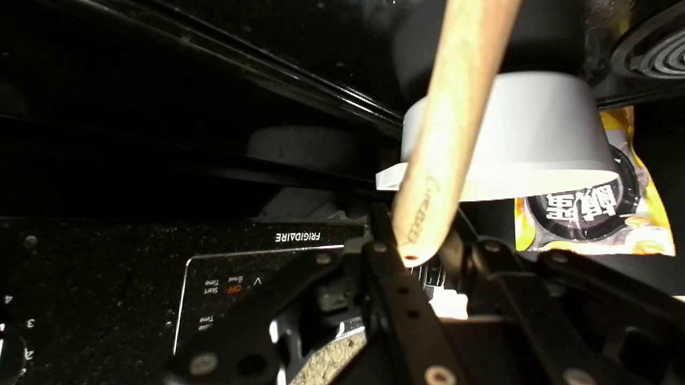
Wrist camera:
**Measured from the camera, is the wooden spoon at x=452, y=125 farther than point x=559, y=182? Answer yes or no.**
no

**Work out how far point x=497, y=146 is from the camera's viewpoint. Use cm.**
Looks like 38.0 cm.

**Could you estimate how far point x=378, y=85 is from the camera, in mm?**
Around 450 mm.

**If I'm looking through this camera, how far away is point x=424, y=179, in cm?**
14.5 cm from the camera.

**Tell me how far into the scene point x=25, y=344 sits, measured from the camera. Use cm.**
Roughly 21.0 cm.

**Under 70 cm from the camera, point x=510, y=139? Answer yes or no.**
yes

